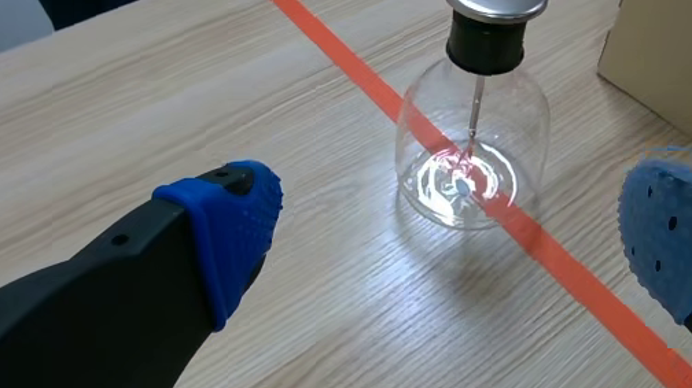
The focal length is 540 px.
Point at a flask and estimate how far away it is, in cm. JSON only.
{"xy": [475, 113], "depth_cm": 28.5}
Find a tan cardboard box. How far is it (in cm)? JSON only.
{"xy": [688, 48], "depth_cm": 35.9}
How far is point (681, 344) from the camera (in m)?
0.297
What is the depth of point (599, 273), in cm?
32.6
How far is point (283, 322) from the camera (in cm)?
31.1
